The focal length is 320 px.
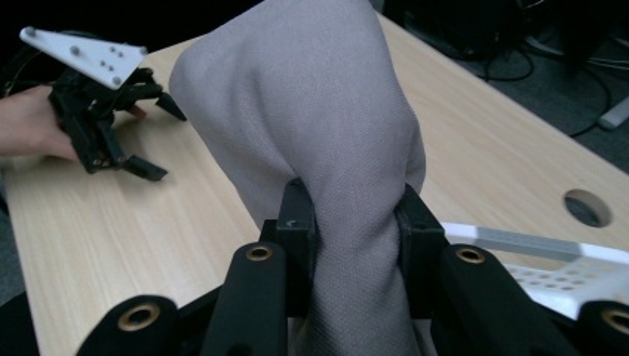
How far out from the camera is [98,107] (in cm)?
31.7

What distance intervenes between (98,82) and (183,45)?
10.17 inches

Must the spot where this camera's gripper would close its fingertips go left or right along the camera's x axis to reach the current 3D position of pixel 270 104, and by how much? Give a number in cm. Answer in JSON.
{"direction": "left", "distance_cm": 2.1}

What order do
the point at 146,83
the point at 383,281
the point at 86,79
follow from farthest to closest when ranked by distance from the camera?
the point at 146,83 → the point at 86,79 → the point at 383,281

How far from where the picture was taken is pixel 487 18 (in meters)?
1.412

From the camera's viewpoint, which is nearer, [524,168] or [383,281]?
[383,281]

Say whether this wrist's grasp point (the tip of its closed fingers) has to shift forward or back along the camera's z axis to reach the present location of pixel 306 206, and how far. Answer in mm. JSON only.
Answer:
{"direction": "back", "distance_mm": 27}

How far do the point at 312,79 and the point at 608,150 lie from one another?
1.620 m

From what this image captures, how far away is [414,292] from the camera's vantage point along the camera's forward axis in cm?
8.1

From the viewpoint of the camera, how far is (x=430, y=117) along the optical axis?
43.4cm

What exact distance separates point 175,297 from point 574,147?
0.494 meters

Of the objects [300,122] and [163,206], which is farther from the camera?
[163,206]

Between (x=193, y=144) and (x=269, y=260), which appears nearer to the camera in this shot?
(x=269, y=260)

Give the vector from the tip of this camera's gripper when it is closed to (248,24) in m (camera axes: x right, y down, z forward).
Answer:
(-0.034, -0.066, 0.012)

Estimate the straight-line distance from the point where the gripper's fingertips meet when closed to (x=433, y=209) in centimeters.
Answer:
27.0

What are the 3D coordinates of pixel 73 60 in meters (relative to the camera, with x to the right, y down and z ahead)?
(-0.205, -0.101, 0.273)

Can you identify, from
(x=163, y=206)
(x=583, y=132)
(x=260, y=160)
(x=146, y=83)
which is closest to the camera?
(x=260, y=160)

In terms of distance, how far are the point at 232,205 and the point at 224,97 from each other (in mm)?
254

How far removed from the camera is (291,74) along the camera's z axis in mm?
92

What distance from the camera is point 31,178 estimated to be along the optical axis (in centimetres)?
36.6

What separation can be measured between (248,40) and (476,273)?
0.330 feet

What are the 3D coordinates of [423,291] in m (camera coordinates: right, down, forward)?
(0.028, 0.029, 0.081)

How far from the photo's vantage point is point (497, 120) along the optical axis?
43.2 cm

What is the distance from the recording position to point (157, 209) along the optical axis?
346mm

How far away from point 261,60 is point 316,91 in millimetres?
24

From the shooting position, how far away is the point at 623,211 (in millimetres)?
355

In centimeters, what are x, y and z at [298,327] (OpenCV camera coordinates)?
(-0.4, 3.8, 8.2)
